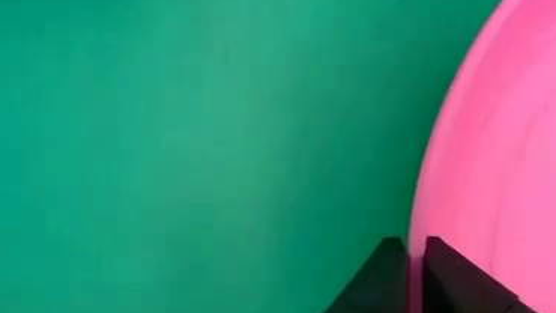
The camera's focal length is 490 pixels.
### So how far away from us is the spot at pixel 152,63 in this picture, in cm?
16.8 cm.

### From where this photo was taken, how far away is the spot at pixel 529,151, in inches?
4.8 in.

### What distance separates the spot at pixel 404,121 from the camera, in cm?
16.1 cm.

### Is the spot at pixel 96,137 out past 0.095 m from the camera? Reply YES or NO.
YES.

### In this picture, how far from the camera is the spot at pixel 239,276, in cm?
15.9 cm.

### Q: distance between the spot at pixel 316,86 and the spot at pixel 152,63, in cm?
5.3 cm.

